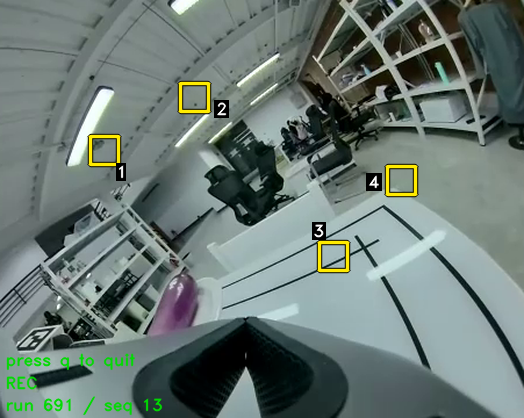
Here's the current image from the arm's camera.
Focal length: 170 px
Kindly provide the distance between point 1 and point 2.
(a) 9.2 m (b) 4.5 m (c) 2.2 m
(c)
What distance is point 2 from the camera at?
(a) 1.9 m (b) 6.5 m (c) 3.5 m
(c)
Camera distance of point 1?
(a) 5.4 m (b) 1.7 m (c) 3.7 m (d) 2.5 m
(d)
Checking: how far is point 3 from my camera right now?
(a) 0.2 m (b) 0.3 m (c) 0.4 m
(b)
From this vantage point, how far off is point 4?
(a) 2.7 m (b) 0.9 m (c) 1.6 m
(c)
